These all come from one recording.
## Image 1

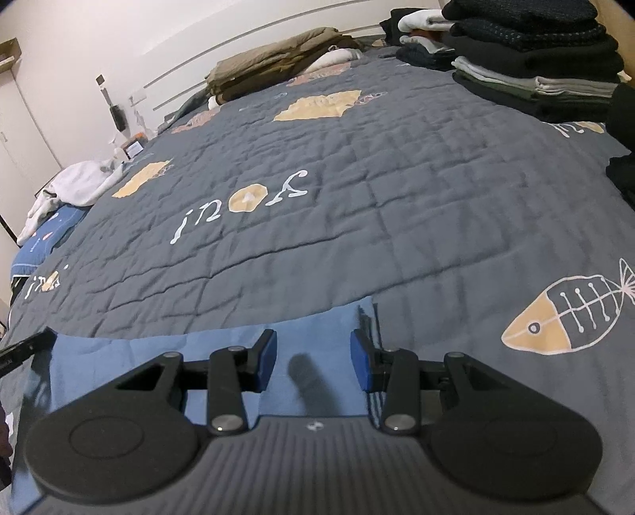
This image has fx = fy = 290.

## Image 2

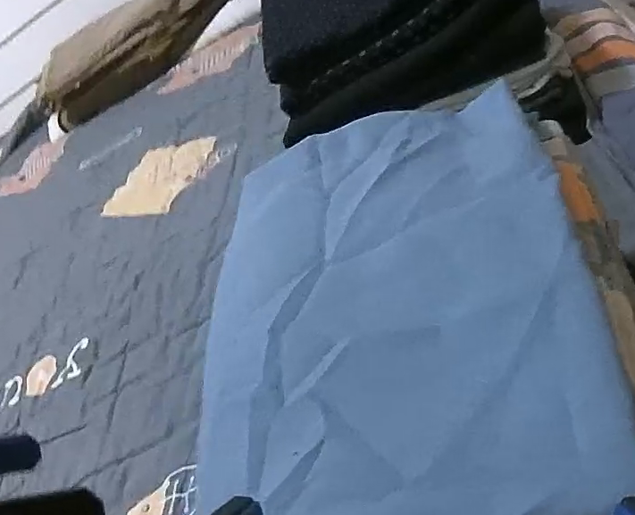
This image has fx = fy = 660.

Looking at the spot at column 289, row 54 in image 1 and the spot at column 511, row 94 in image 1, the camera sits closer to the spot at column 511, row 94 in image 1.
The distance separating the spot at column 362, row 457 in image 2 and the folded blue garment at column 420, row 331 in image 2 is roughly 5 centimetres.
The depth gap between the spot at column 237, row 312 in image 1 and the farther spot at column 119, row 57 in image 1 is 89 centimetres.
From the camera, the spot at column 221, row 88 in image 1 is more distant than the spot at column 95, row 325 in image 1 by 78 centimetres.
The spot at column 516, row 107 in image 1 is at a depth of 33 centimetres.
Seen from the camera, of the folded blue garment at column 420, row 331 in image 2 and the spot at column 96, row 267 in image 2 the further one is the spot at column 96, row 267 in image 2.
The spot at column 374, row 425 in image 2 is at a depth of 22 centimetres.
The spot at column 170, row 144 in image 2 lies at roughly 107 centimetres from the camera.
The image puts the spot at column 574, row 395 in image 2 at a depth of 19 centimetres.
